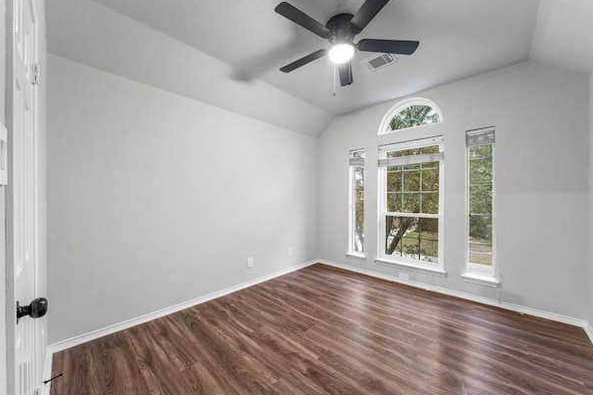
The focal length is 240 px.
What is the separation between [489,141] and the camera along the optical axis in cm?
279

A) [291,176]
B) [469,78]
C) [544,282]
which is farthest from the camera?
[291,176]

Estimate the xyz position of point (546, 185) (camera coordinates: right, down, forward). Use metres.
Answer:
(2.59, -0.12, 2.44)

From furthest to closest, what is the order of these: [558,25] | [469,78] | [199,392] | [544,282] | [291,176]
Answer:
[291,176] > [469,78] > [544,282] > [558,25] > [199,392]

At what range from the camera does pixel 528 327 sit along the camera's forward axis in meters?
2.28

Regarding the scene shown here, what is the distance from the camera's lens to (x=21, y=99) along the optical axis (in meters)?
0.99

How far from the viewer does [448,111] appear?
3045 mm

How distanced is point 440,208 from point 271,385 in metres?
2.88

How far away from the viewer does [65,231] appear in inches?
79.7

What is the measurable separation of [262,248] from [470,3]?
3.42 meters

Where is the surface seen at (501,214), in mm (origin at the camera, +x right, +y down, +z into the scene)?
(2330, 195, 2676)

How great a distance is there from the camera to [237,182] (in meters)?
3.27

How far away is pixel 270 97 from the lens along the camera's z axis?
3277 mm

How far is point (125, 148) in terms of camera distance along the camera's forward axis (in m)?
2.35

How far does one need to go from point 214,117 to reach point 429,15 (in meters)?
2.44

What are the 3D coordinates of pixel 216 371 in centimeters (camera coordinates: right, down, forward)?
(-61, 132, 177)

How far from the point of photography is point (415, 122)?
3.40 m

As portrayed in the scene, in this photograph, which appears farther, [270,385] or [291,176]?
[291,176]

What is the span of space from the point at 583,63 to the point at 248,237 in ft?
12.9

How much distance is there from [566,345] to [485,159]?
1.92m

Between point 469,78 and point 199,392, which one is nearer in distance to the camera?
point 199,392

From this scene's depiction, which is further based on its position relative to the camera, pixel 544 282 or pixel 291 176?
pixel 291 176

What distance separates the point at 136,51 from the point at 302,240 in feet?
11.1
